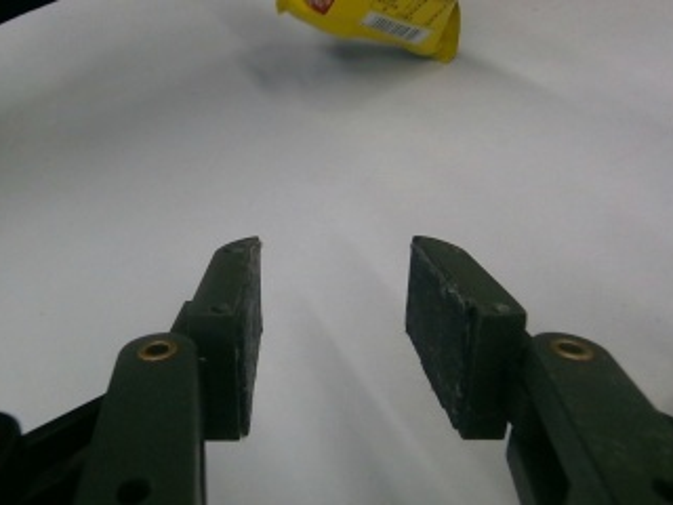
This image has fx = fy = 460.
(1) I'm trying to tell which is farther from the camera, the spot at pixel <249, 278> or the spot at pixel <125, 274>. Return JSON.
Solution: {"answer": "spot at pixel <125, 274>"}
(2) How far is the spot at pixel <528, 146> from me, looking through this camera? Answer in cm. Return JSON.
Solution: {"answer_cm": 20.5}
(3) Could you tell me how far apart the spot at pixel <366, 45> and the spot at pixel <177, 102> really are? Answer in cm. Return JSON.
Solution: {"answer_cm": 11.1}
(4) please estimate depth for the spot at pixel <366, 45>
Answer in cm. Return JSON.
Solution: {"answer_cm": 25.9}
(5) whats closer to the camera the spot at pixel <415, 304> or the spot at pixel <177, 102>
Return JSON.
Solution: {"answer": "spot at pixel <415, 304>"}
